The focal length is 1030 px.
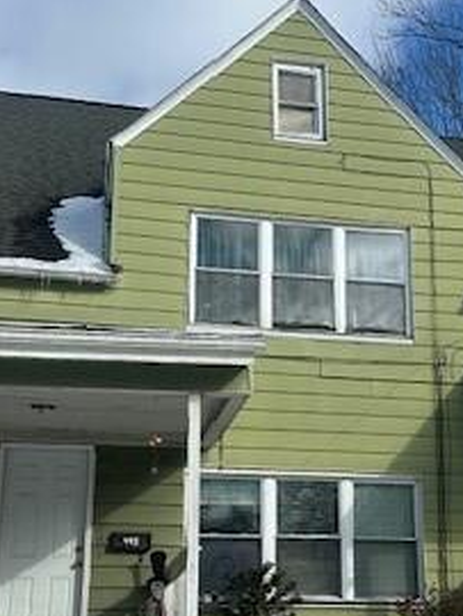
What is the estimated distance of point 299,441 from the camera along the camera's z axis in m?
10.6

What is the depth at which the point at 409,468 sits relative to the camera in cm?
1073

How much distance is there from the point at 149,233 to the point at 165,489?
2713 millimetres

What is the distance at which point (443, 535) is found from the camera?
10.5 meters

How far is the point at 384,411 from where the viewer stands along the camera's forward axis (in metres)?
10.9

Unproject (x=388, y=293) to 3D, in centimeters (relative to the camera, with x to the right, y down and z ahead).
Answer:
(175, -16, 1145)

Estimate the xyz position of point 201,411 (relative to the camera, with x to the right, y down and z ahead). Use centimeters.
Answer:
(-25, 89, 887)

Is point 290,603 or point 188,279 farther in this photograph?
point 188,279

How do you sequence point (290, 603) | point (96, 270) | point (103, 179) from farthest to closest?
point (103, 179), point (96, 270), point (290, 603)

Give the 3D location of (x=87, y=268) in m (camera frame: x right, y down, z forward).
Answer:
(-1.46, -0.40, 10.76)

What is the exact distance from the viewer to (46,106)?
14557 millimetres

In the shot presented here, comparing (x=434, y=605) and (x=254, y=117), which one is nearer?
(x=434, y=605)

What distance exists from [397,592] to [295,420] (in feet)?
6.75

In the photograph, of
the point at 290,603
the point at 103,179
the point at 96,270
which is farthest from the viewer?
the point at 103,179

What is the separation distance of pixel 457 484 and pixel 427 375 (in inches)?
48.3

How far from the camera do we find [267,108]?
1185cm

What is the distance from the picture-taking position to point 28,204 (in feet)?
39.4

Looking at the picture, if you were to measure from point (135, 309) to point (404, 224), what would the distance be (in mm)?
3233

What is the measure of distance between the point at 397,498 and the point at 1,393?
4.38 m

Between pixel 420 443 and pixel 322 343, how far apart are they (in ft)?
4.91

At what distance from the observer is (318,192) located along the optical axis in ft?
38.2

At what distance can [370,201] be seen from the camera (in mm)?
11738
